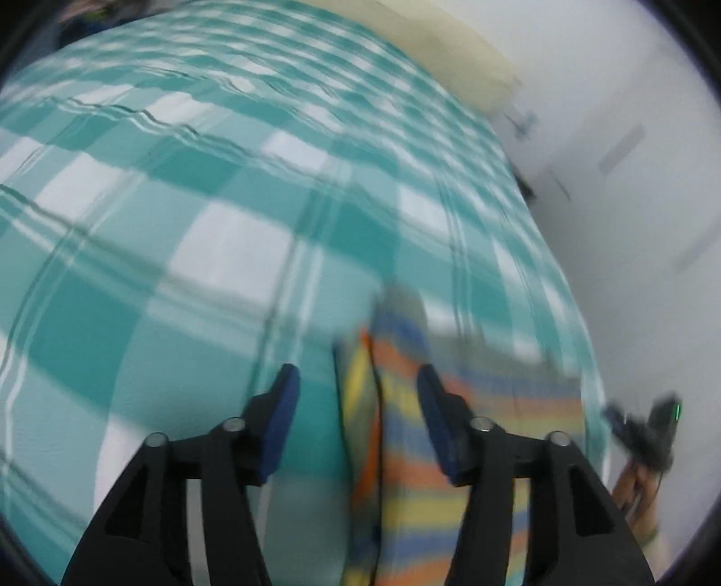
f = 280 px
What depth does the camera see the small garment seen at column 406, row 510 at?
Roughly 0.134 m from the viewpoint.
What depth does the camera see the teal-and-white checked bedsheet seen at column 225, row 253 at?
Roughly 0.177 m from the viewpoint.
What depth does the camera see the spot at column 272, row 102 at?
Roughly 0.333 m from the viewpoint.
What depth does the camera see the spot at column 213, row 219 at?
Roughly 0.184 m from the viewpoint.
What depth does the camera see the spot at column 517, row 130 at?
Roughly 1.300 m from the viewpoint.
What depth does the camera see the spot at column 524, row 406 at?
Roughly 0.254 m from the viewpoint.
